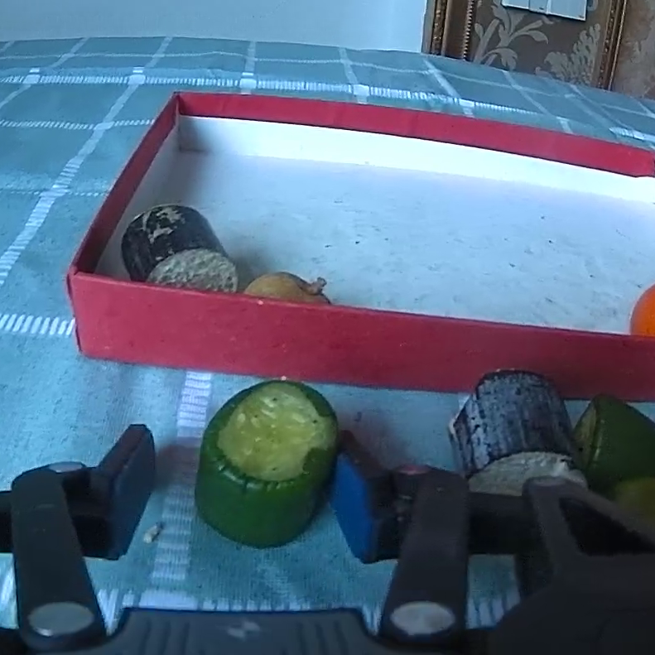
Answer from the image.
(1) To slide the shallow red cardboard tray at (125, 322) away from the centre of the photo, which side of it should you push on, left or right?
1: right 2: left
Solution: 1
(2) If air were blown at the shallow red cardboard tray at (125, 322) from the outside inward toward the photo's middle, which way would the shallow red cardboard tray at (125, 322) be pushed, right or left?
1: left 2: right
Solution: 2
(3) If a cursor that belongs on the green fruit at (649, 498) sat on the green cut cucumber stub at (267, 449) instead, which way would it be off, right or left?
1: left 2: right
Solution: 1
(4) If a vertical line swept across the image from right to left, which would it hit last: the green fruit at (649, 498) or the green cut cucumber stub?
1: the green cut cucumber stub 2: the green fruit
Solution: 1
